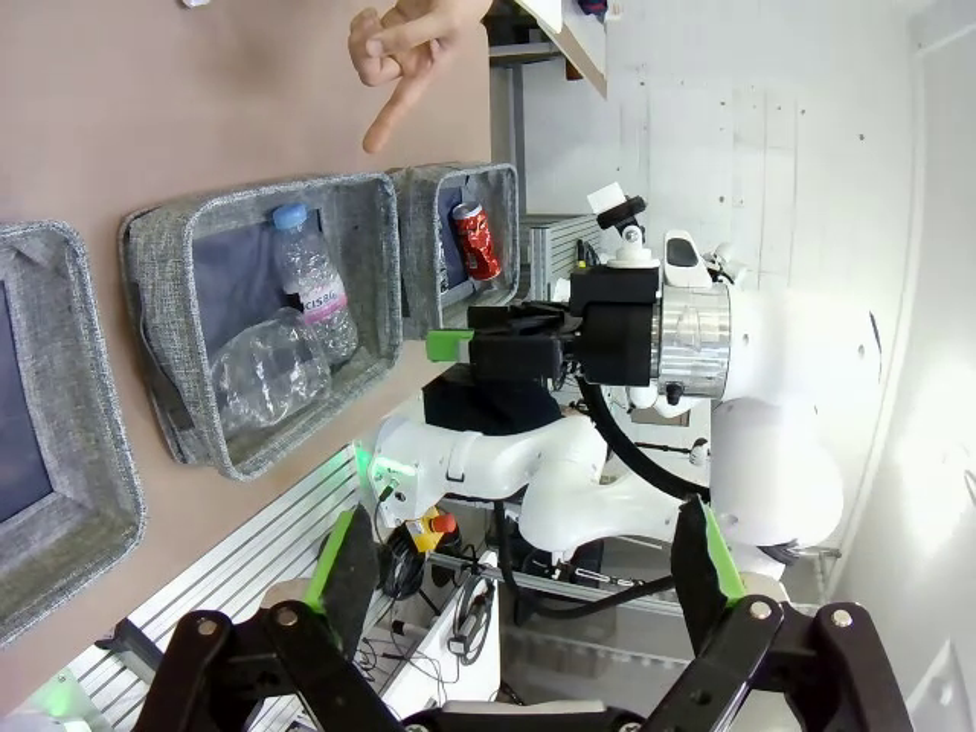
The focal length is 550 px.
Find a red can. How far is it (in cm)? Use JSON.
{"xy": [468, 217], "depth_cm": 82.9}
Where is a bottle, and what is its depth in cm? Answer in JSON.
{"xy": [310, 275], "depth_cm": 50.6}
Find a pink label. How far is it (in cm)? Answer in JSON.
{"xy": [324, 301], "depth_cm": 52.1}
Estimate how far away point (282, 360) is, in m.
0.500
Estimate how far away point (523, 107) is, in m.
3.441
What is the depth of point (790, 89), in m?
2.668
